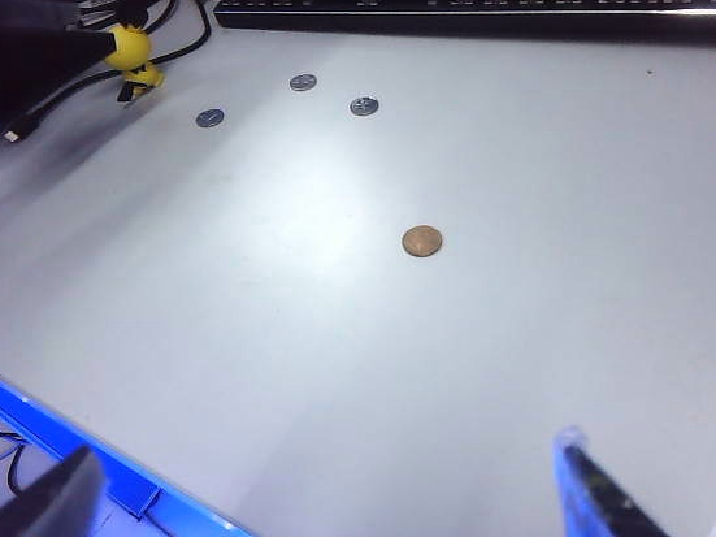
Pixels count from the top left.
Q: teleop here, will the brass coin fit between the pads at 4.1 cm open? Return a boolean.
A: True
